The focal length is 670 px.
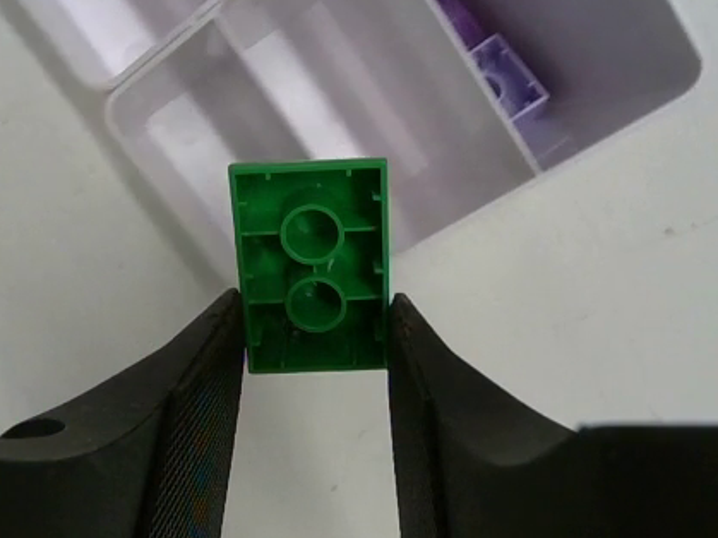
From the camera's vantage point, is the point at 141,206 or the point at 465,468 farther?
the point at 141,206

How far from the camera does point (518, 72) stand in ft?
0.793

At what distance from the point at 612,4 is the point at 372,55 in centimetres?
11.5

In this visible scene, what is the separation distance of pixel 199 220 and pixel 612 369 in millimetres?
213

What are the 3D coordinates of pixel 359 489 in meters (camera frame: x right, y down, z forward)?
(0.000, 0.105, 0.325)

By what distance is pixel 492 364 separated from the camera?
32.7 cm

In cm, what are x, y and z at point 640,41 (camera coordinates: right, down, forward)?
(8.1, -6.5, 19.1)

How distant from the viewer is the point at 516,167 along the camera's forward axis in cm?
19.9

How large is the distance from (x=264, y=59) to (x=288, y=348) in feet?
0.568

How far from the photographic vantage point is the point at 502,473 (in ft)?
0.145

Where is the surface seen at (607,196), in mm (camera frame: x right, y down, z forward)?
(119, -35, 323)

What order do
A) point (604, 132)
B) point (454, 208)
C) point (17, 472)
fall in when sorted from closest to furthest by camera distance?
point (17, 472) → point (604, 132) → point (454, 208)

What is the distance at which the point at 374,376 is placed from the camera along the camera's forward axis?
0.318 meters

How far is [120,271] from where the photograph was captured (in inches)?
11.44

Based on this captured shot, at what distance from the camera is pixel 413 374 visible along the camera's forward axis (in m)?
0.099

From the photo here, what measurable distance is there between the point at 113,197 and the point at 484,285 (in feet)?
0.565

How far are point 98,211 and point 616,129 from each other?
20.9 centimetres

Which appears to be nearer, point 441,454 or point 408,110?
point 441,454

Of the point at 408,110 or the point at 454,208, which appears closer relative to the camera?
the point at 454,208

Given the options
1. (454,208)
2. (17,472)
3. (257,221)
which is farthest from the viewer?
(454,208)

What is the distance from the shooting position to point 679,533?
0.032 m

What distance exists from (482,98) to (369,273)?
0.250ft

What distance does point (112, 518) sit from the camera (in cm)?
6.4
